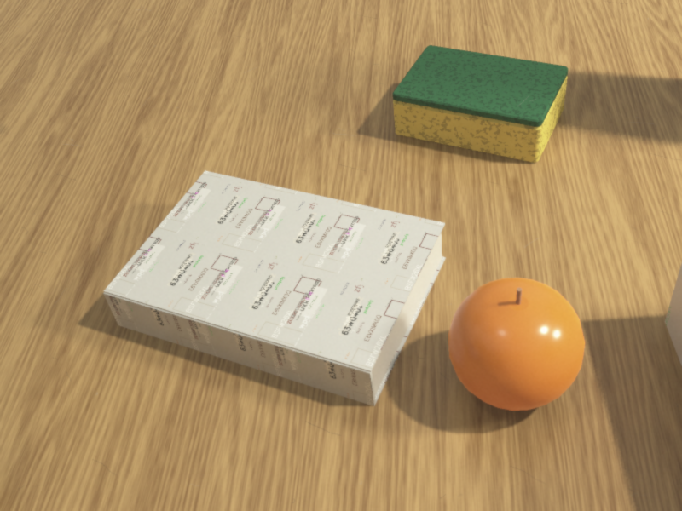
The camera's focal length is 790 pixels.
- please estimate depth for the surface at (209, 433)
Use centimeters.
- 43.1 cm
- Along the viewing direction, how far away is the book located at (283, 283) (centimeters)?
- 46.2 cm
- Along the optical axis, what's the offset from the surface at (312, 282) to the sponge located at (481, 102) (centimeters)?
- 9.7 cm
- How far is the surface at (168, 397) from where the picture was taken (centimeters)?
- 45.2 cm
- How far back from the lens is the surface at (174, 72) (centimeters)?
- 70.4 cm
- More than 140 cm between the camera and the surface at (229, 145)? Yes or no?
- No
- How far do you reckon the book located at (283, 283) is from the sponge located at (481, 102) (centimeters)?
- 20.6 cm
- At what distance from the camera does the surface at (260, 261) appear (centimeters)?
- 47.8 cm
